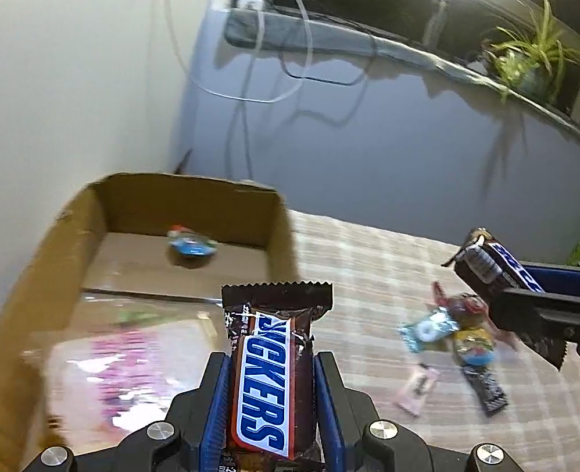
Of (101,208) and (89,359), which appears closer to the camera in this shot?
(89,359)

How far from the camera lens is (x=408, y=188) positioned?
82.1 centimetres

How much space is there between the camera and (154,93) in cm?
48.1

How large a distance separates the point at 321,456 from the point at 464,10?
1615 millimetres

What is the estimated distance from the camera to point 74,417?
13.1 cm

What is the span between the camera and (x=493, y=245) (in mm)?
141

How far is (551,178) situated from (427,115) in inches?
16.15

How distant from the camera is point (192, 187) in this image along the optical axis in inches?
11.83

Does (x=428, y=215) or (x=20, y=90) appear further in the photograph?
(x=428, y=215)

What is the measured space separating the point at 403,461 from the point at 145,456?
57mm

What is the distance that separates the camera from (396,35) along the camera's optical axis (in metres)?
1.254

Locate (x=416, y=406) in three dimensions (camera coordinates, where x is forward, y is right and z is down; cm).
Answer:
(23.1, 9.5, 12.3)

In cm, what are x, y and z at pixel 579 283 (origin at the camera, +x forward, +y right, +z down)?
(13.2, 14.2, 1.8)

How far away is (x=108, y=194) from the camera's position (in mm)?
288

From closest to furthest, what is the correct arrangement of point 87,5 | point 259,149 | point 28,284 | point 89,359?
point 89,359
point 28,284
point 87,5
point 259,149

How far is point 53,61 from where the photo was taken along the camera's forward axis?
0.223 metres

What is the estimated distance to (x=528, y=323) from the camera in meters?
0.124

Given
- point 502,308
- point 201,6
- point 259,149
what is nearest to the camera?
point 502,308

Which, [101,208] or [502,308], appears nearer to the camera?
[502,308]

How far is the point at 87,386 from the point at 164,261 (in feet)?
0.511

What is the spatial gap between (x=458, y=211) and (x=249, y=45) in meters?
0.629

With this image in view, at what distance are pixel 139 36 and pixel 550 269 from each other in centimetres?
46.9

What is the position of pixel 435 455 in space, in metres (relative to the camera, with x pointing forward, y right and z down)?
(0.069, 0.036, 0.051)
